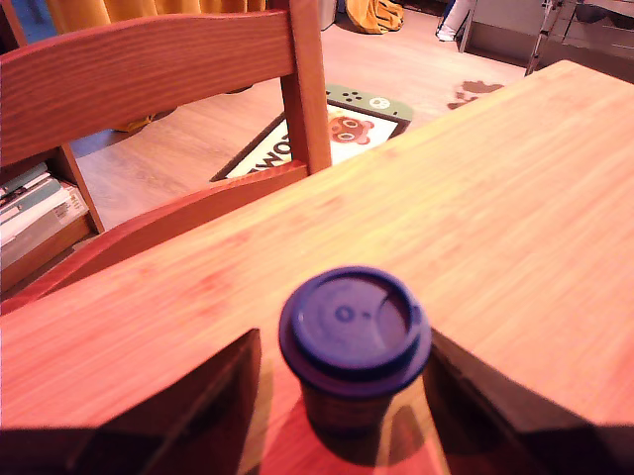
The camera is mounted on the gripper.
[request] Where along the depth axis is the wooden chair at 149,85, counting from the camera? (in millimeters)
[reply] 304 millimeters
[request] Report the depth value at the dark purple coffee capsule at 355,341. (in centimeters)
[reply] 9.6 centimeters
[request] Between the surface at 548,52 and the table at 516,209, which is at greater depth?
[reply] the surface at 548,52
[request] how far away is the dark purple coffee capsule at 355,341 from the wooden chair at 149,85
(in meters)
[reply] 0.273 meters
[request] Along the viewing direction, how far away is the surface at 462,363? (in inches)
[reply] 3.9 inches
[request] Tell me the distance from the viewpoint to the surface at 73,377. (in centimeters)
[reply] 13.6 centimeters
